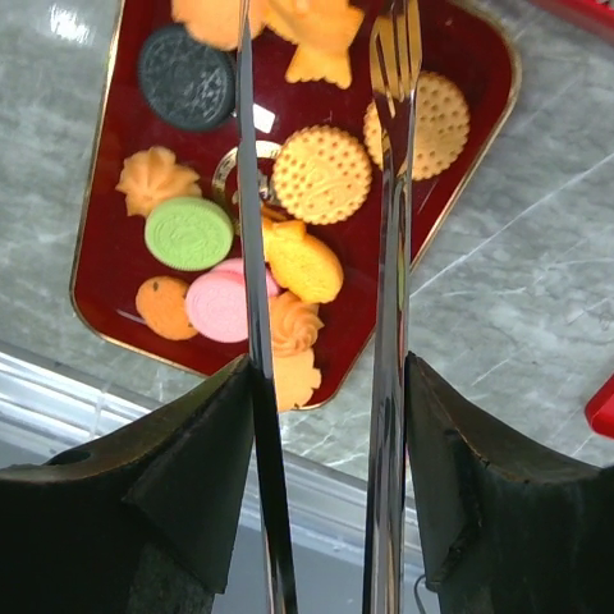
Which way is the tray at pixel 467,45 from the gripper, left or right? Tell me briefly. Answer: From what I can see, right.
Should the end effector go left or right so it's aligned with the orange flower cookie at pixel 151,178? Tell me briefly. Answer: Left, I think.
What's the forward offset of the orange flower cookie at pixel 151,178 from the fingertips along the tool axis? (in centimetres) Tell me briefly. Answer: Roughly 12.8 cm ahead of the tips.
How much left-right adjustment before the fingers are lined up with the round golden cookie at pixel 321,172? (in centimetres) Tell me briefly. Answer: Maybe 0.8 cm to the left.
Is the gripper going to be short of the round golden cookie at pixel 321,172 even after moving 17 cm in the direction it points? Answer: no
What distance along the pointing axis separates the jaws from the tray at pixel 467,45? (in centimetres) Tell me briefly. Answer: I'd say 14.5 cm.
